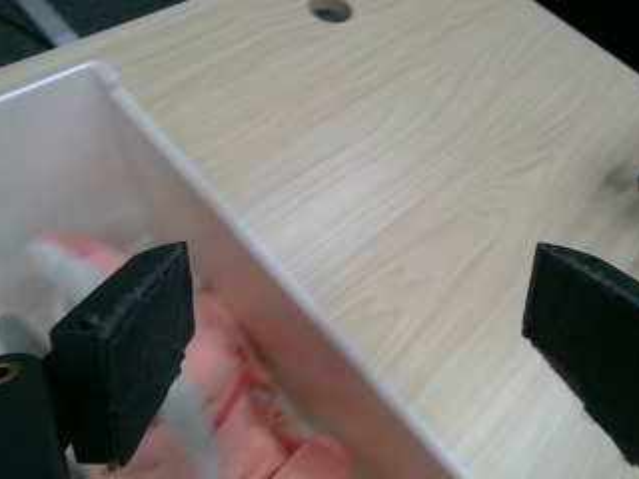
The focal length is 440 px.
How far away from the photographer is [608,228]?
38.8cm

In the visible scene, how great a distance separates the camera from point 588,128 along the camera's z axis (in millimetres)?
449

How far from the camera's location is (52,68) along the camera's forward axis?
0.366 meters

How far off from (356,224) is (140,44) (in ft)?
0.858

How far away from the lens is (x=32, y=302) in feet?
0.877

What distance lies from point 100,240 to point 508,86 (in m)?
0.420

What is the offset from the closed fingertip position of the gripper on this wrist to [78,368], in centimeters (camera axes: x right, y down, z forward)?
(-4.6, 1.1, -5.0)

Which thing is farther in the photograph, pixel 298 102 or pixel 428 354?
pixel 298 102

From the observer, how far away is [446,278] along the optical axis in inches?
13.13

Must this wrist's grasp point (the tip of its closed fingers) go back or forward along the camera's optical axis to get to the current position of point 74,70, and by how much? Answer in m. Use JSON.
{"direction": "forward", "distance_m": 0.074}

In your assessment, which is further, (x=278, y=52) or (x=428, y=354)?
(x=278, y=52)

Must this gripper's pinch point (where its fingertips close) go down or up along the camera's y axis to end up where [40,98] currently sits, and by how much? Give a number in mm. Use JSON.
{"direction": "up", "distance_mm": 68}

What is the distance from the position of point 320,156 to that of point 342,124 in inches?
1.74

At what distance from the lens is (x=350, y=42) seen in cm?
44.9

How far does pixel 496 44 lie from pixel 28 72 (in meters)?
0.470

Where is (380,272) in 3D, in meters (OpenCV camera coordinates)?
(0.046, 0.025, 0.326)

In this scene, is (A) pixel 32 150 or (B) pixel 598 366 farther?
(A) pixel 32 150

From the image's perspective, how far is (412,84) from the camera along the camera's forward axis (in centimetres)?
43.5

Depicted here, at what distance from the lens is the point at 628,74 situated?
506 millimetres

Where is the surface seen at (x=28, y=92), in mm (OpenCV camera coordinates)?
(-121, -61, 179)

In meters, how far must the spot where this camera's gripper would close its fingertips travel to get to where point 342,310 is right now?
0.198

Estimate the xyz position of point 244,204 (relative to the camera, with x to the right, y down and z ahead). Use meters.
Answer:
(-0.058, -0.027, 0.336)

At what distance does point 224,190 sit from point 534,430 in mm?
279

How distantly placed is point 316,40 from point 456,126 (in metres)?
0.166

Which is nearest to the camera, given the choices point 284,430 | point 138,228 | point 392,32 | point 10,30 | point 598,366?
point 598,366

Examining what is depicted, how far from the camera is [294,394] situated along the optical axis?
0.247m

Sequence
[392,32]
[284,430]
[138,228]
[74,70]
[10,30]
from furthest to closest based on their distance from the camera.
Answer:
[10,30]
[392,32]
[138,228]
[284,430]
[74,70]
